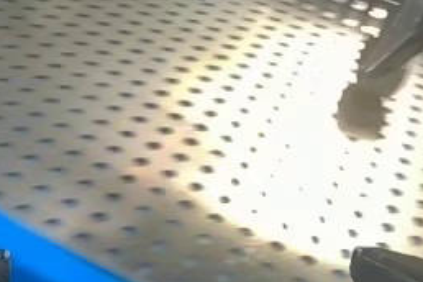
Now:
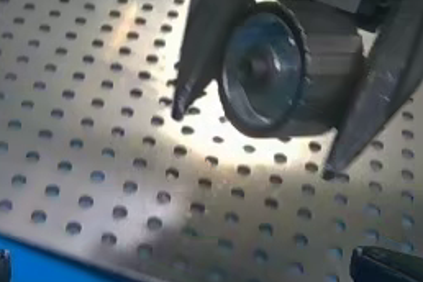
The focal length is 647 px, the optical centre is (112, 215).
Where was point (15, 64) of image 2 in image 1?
[79, 101]
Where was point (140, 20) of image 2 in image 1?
[203, 78]
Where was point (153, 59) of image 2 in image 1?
[210, 114]
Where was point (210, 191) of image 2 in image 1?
[249, 239]
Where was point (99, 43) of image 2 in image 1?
[160, 93]
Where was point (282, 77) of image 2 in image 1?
moved
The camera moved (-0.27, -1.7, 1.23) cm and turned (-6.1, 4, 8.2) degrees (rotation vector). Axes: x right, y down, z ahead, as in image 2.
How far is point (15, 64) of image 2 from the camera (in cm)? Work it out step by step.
In image 1: (79, 101)
Lens distortion: small
Corrected for the turn = (79, 101) rotated by (6.1, -4, -8.2) degrees = (11, 37)
Disparity in y = 37 - 64 = -27 px
Pixels from centre = 37 - 215 = -178 px
Depth = (focal length * move down - pixels from centre * move ahead) / disparity = (647 * (-1.7) - (-178) * 1.23) / (-27) = (-1099.9 - (-218.94)) / (-27) = -880.96 / (-27) = 32.6 cm
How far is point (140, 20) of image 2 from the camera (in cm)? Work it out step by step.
In image 1: (203, 78)
Lens distortion: small
Corrected for the turn = (203, 78) rotated by (6.1, -4, -8.2) degrees = (134, -3)
Disparity in y = -3 - 20 = -23 px
Pixels from centre = -3 - 215 = -218 px
Depth = (focal length * move down - pixels from centre * move ahead) / disparity = (647 * (-1.7) - (-218) * 1.23) / (-23) = (-1099.9 - (-268.14)) / (-23) = -831.76 / (-23) = 36.2 cm
